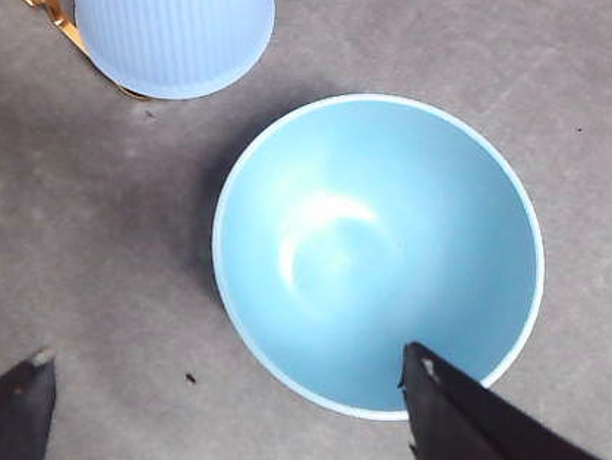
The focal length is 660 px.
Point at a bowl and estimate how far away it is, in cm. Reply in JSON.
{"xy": [382, 252], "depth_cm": 30.1}
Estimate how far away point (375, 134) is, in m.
0.280
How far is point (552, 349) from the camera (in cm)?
29.6
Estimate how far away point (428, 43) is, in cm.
33.6
